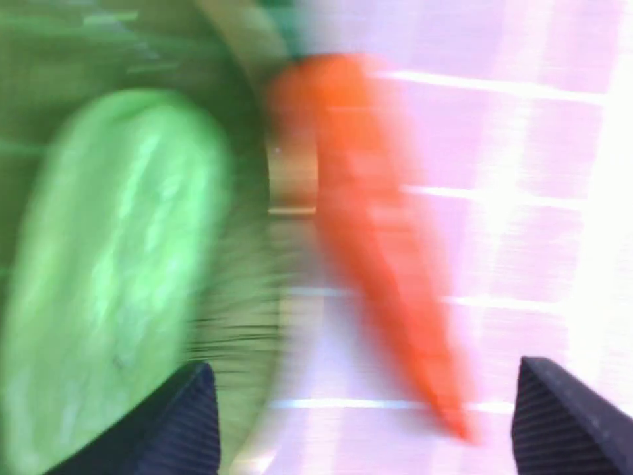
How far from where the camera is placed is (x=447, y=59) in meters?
0.212

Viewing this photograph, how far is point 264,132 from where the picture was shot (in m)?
0.209

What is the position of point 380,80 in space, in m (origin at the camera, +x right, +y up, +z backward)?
(0.023, 0.055, -0.211)

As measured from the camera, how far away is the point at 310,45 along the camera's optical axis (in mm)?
208

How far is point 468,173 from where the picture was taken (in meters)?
0.215

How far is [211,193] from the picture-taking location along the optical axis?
0.207 metres

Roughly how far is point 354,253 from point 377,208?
1.8 centimetres

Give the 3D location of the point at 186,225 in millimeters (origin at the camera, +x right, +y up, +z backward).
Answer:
(-44, 4, -204)

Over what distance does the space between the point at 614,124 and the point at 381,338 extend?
11.7 centimetres

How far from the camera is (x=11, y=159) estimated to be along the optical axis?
7.95 inches

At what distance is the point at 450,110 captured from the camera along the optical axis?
0.213 m

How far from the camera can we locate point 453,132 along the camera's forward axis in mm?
214

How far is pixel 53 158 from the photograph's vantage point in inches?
7.84

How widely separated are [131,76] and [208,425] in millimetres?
135

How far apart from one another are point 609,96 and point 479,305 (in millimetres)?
91

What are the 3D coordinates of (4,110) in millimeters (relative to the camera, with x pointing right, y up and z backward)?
(-101, 41, -201)

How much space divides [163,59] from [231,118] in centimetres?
2.9

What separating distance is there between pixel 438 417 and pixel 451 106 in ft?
0.371
